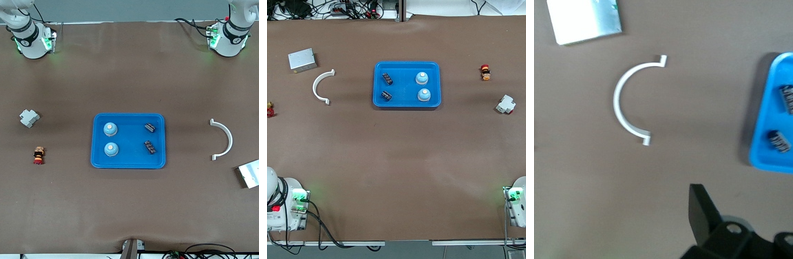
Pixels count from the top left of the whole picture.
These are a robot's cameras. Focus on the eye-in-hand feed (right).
Prompt: If the end effector travels 20 centimetres straight along where it's pointed, does it stop short of the metal plate at [584, 12]?
Response: yes

Prompt: In the hand cam, gripper up or down to aim squarely at the metal plate at [584, 12]? Reply in plain English.
Response: It has to go up to point at the metal plate at [584, 12].

Prompt: The gripper must shift which way to line up with the metal plate at [584, 12], left or right? Reply in plain English.
Response: Confirmed: left.

